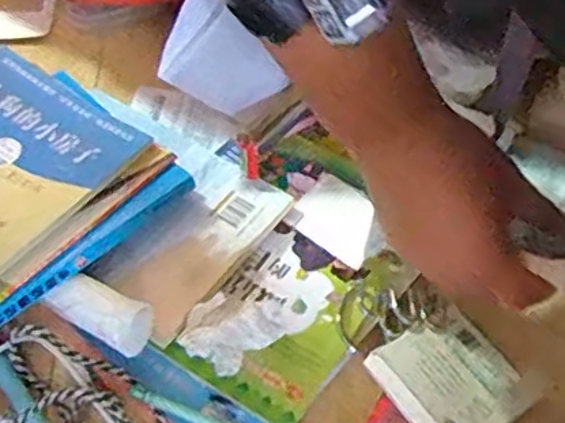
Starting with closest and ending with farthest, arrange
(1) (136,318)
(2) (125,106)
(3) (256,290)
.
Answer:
(1) (136,318) → (3) (256,290) → (2) (125,106)

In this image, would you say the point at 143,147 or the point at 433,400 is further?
the point at 143,147

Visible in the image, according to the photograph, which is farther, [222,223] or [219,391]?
[222,223]

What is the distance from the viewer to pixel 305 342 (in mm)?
520

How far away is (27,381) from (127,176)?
15.1 cm

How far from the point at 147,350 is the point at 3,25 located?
0.39 metres

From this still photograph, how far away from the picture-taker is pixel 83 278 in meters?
0.51

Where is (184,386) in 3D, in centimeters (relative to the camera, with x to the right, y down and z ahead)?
(-6.4, 11.4, 51.0)

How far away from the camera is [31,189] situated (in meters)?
0.54

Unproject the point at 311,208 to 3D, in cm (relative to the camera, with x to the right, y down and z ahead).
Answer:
(2.1, -0.2, 57.9)

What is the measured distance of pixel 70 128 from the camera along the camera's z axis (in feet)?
1.88

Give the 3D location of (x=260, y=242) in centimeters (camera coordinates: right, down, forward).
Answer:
(-1.6, 2.2, 55.7)

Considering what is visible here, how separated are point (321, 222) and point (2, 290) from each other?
0.741ft

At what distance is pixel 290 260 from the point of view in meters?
0.56

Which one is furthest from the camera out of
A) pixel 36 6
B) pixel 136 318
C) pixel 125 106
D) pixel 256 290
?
pixel 36 6

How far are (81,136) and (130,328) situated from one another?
0.532ft

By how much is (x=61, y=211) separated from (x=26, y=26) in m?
0.29

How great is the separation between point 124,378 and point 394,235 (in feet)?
0.64

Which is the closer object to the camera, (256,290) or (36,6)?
(256,290)

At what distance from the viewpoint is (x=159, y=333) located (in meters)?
0.51

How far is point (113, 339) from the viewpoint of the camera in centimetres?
49.0

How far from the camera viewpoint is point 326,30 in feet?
1.14

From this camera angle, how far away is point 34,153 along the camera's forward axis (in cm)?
56.0
